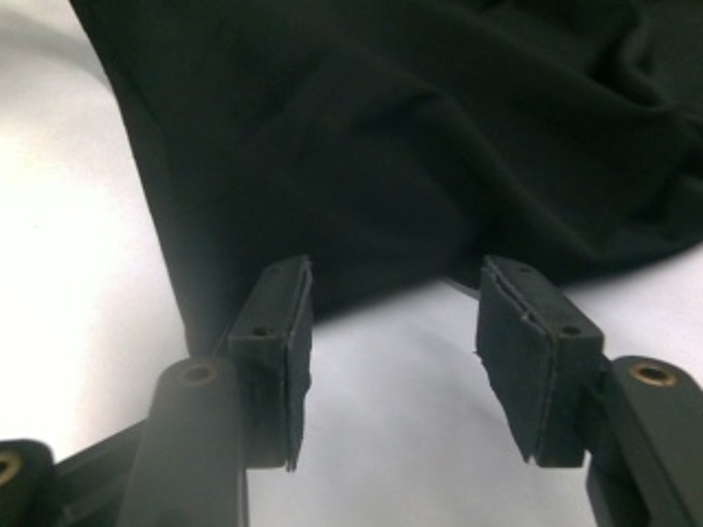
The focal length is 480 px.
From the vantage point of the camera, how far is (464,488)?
10.9 cm

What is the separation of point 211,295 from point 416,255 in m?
0.06

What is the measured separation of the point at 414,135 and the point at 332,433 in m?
0.10

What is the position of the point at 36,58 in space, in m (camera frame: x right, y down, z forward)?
(-0.136, -0.089, 0.206)

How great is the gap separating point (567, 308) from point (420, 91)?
0.11 metres

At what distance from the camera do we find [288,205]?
0.467 ft

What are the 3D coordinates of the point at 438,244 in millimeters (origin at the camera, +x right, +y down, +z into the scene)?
(23, -5, 129)

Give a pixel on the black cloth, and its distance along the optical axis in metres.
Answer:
[418,141], 0.153 metres

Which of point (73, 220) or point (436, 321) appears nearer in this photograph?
point (436, 321)

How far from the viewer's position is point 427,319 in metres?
0.11

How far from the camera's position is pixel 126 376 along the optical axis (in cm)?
12.8

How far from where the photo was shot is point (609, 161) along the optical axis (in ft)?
0.48

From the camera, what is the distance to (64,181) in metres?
0.17

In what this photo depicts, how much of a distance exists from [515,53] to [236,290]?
0.13 meters

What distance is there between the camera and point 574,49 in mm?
180

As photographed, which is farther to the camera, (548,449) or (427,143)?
(427,143)

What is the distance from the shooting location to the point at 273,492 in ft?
0.37

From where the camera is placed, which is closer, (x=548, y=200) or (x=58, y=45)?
(x=548, y=200)
